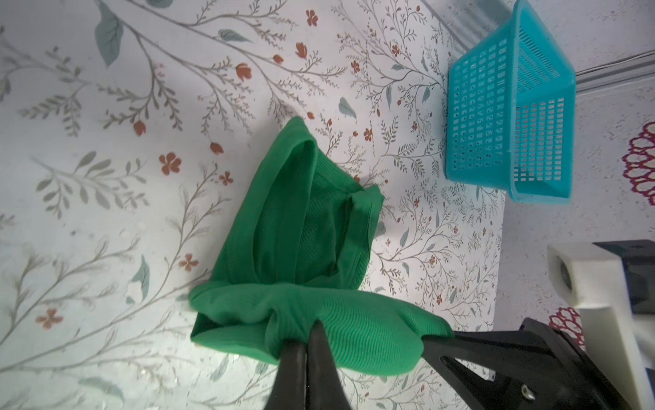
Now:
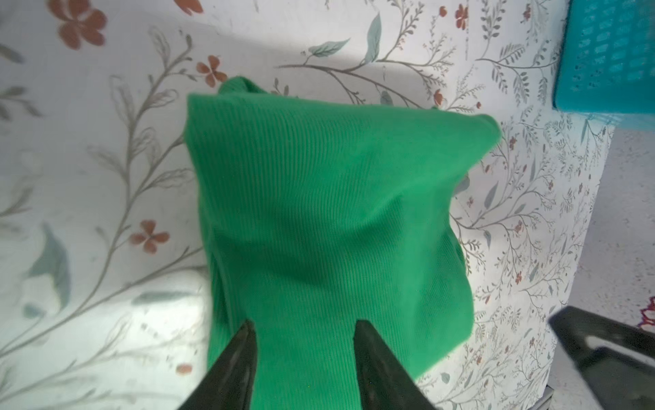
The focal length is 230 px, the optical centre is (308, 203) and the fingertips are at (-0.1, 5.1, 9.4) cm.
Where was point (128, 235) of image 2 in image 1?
[178, 261]
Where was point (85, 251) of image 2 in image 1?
[157, 269]
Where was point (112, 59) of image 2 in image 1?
[181, 178]
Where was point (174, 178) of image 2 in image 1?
[203, 232]
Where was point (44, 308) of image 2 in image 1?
[135, 299]
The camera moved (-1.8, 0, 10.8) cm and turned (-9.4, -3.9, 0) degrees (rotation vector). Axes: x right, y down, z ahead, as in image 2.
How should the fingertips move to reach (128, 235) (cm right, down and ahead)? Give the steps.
In image 1: (178, 261)
Lens distortion: small
Without the rotation = (178, 261) rotated by (9.4, 3.9, 0) degrees = (201, 221)
Shift in x = 201 − 128 = 73 px
Pixels from centre = 201 − 308 = -107 px
Depth = (focal length × move right − pixels from centre × move ahead) / shift = (230 × (-1.8) − (-107) × 10.8) / 73 = (-414 − (-1155.6)) / 73 = 741.6 / 73 = 10.2 cm
Right of the camera = (x − centre x) × depth / focal length = (128 − 308) × 10.2 / 230 = -8.0 cm
Down from the camera = (y − centre y) × depth / focal length = (235 − 203) × 10.2 / 230 = 1.4 cm
From the fingertips = (right, down, depth) − fingertips = (-8.0, 1.4, 10.2) − (-0.1, 5.1, 9.4) = (-7.9, -3.7, 0.8) cm
Would closing now pinch that exact spot? no
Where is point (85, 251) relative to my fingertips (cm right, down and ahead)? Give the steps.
In image 1: (157, 269)
Lens distortion: small
Without the rotation = (157, 269) rotated by (9.4, 3.9, 0) degrees = (183, 228)
Shift in x = 183 − 85 = 98 px
Pixels from centre = 183 − 308 = -125 px
Depth = (focal length × move right − pixels from centre × move ahead) / shift = (230 × (-1.8) − (-125) × 10.8) / 98 = (-414 − (-1350)) / 98 = 936 / 98 = 9.6 cm
Right of the camera = (x − centre x) × depth / focal length = (85 − 308) × 9.6 / 230 = -9.3 cm
Down from the camera = (y − centre y) × depth / focal length = (251 − 203) × 9.6 / 230 = 2.0 cm
From the fingertips = (right, down, depth) − fingertips = (-9.3, 2.0, 9.6) − (-0.1, 5.1, 9.4) = (-9.2, -3.1, 0.2) cm
Would closing now pinch that exact spot? no
